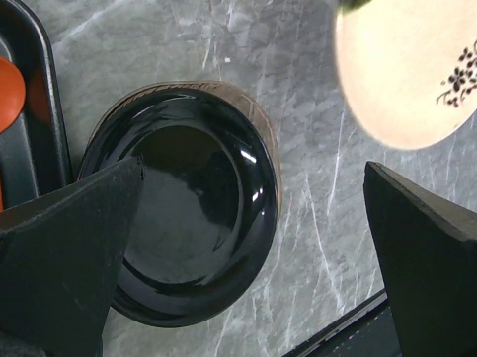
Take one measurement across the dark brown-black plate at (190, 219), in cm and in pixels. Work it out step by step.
Actual size ≈ 15.4 cm
Edge pixels: (157, 85), (217, 313)
Size in the image = √((217 − 157)² + (313 − 85)²) = 236 px
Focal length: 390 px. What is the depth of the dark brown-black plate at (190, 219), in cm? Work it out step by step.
Distance = focal length × actual size ÷ size in the image = 390 × 15.4 ÷ 236 = 25.4 cm
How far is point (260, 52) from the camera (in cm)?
32.3
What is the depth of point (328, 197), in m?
0.368
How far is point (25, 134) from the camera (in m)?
0.216
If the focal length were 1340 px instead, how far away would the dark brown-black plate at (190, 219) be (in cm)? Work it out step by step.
Distance = focal length × actual size ÷ size in the image = 1340 × 15.4 ÷ 236 = 87.4 cm
